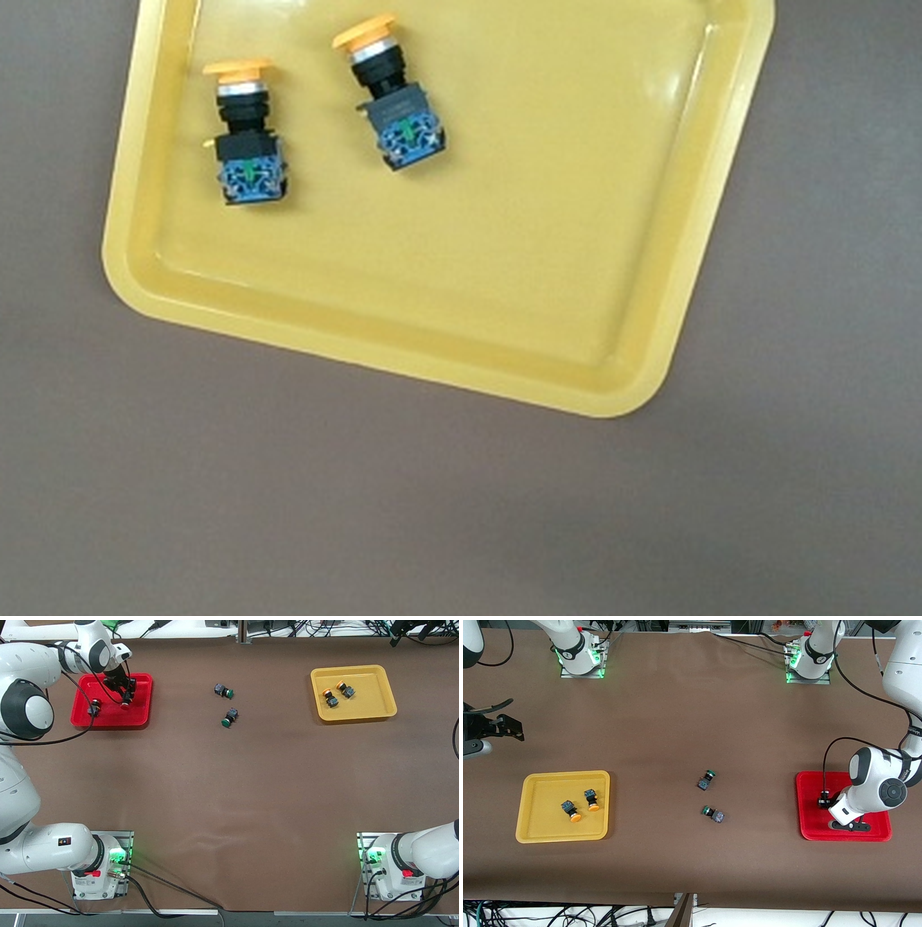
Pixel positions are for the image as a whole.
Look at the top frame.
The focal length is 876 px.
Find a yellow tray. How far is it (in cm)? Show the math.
Pixel: (589, 303)
Edge pixels: (133, 60), (719, 196)
Span in pixels = √((719 - 133)² + (196 - 60)²) = 602 px
True span ≈ 33.4 cm
Depth = focal length × true span / span in pixels = 876 × 33.4 / 602 = 48.6 cm
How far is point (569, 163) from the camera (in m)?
0.507
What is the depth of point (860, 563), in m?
0.551
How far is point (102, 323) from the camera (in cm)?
53.9
